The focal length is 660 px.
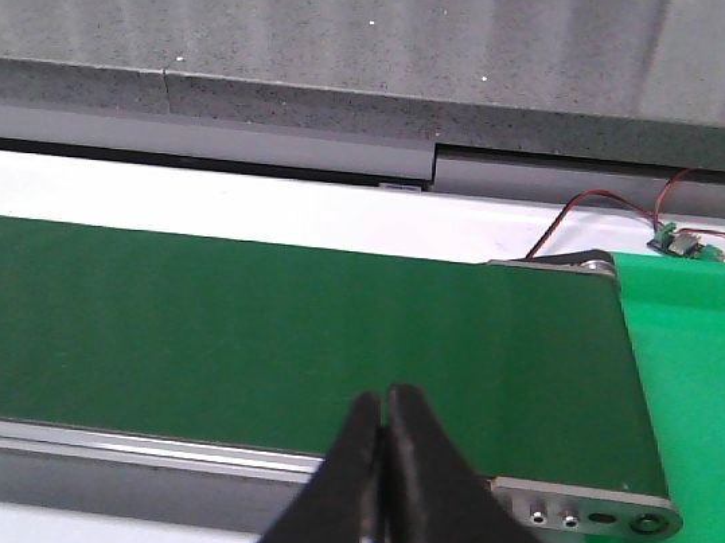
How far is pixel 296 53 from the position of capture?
582 mm

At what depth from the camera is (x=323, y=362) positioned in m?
0.338

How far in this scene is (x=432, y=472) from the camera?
0.084 metres

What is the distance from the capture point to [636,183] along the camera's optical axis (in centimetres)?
55.3

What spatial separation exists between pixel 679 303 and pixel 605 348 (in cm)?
15.3

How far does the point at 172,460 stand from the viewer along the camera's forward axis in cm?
30.4

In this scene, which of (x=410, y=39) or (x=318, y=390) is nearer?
(x=318, y=390)

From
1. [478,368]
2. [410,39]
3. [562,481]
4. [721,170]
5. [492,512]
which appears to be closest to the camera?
[492,512]

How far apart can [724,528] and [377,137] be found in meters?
0.376

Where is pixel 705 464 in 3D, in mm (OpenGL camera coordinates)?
(191, -107, -368)

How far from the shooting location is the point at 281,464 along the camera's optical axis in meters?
0.298

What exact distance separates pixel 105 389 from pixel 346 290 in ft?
0.441

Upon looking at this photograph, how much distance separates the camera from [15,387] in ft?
1.054

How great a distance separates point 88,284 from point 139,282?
0.091ft

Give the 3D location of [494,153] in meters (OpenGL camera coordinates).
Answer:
(0.113, 0.101, -0.564)

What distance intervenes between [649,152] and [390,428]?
19.25 inches

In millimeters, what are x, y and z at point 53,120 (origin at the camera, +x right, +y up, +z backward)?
(-272, 133, -593)

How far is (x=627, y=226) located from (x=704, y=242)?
5.9 centimetres

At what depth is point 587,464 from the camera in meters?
0.293

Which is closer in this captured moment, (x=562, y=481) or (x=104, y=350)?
(x=562, y=481)

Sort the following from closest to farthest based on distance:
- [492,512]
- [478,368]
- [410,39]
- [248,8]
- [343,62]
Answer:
1. [492,512]
2. [478,368]
3. [343,62]
4. [410,39]
5. [248,8]

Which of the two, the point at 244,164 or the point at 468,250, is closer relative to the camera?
the point at 468,250

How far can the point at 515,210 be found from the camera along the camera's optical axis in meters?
0.563
